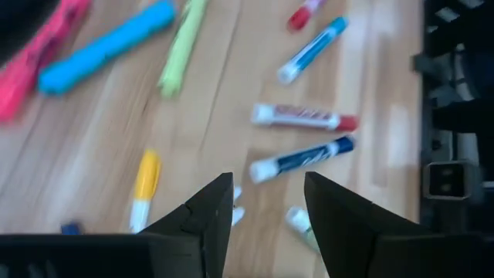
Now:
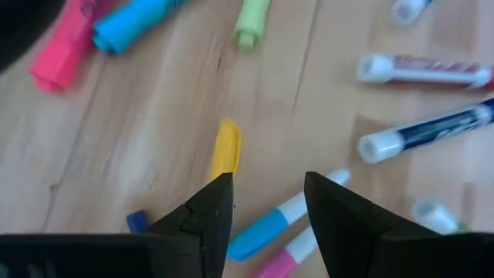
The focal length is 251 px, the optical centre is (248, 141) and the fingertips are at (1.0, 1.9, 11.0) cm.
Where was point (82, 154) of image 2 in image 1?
[20, 176]
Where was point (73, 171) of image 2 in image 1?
[11, 192]
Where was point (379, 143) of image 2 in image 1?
[262, 168]
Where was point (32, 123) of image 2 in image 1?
out of view
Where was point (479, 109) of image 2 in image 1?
[330, 144]
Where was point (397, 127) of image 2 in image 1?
[277, 157]
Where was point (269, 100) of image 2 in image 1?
[184, 136]
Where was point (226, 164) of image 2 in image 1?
[146, 184]
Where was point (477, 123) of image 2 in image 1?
[328, 154]
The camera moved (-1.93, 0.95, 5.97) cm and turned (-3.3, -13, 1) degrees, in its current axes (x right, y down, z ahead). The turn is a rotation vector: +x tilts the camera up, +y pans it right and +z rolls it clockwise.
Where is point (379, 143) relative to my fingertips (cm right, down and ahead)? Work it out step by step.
Same point in image 1: (262, 168)
Lens distortion: small
Corrected for the turn = (262, 168) rotated by (3.3, 13, -1) degrees = (321, 153)
Disparity in x = 321 − 379 = -58 px
Pixels from centre = 321 − 248 = 73 px
Depth = (focal length × move right − pixels from centre × move ahead) ÷ disparity = (251 × (-1.93) − 73 × 5.97) ÷ (-58) = (-484.43 − 435.81) ÷ (-58) = -920.24 ÷ (-58) = 15.9 cm
Right of the camera = (x − centre x) × depth ÷ focal length = (379 − 248) × 15.9 ÷ 251 = 8.3 cm
Down from the camera = (y − centre y) × depth ÷ focal length = (143 − 141) × 15.9 ÷ 251 = 0.1 cm
From the fingertips = (right, down, depth) − fingertips = (8.3, 0.1, 15.9) − (1.0, 1.9, 11.0) = (7.3, -1.8, 4.9) cm
Would closing now pinch that exact spot? no
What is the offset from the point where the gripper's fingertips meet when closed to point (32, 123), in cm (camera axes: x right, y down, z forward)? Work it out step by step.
Same point in image 1: out of view, so can't triangulate
Depth ≈ 13.9 cm
Right of the camera = (x − centre x) × depth ÷ focal length = (32 − 248) × 13.9 ÷ 251 = -12.0 cm
Down from the camera = (y − centre y) × depth ÷ focal length = (123 − 141) × 13.9 ÷ 251 = -1.0 cm
From the fingertips = (right, down, depth) − fingertips = (-12.0, -1.0, 13.9) − (1.0, 1.9, 11.0) = (-13.0, -2.9, 2.9) cm
Would closing now pinch that exact spot? no
